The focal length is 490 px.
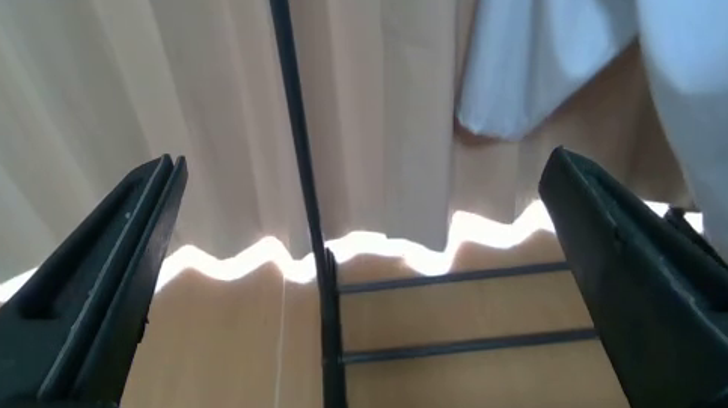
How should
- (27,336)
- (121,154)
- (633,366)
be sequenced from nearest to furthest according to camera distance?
(27,336)
(633,366)
(121,154)

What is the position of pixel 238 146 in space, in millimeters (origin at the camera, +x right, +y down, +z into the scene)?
(-245, -113, 941)

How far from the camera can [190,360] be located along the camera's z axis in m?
0.97

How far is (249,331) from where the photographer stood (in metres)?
1.01

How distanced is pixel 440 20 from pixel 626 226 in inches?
26.55

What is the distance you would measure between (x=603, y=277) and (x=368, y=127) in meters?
0.82

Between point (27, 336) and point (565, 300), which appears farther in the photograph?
point (565, 300)

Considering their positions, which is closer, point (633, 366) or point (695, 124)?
point (633, 366)

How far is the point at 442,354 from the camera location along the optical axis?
0.93m

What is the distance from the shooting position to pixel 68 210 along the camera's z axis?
0.98m

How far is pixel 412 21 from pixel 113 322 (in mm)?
734

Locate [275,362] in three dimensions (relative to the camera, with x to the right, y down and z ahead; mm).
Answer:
(-174, 304, 952)

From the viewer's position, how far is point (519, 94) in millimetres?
858

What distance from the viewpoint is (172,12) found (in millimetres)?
730

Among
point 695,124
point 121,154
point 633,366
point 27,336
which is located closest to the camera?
point 27,336

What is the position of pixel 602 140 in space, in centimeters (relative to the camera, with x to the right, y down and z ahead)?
(46.6, -12.7, 100.8)

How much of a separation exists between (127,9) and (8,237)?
2.091ft

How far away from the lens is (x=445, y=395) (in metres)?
0.87

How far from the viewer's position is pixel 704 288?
0.12 metres

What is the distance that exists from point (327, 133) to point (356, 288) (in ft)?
1.10

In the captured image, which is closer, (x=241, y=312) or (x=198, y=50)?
(x=198, y=50)

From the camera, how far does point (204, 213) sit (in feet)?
3.32

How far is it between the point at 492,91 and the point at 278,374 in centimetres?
64.5
